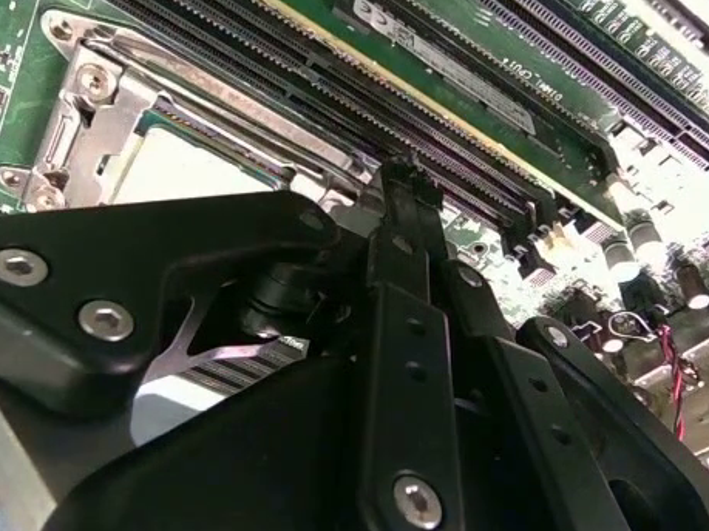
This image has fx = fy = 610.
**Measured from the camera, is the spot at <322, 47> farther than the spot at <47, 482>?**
Yes.

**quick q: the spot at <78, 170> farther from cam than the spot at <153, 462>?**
Yes.

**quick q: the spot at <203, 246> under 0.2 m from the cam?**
Yes.

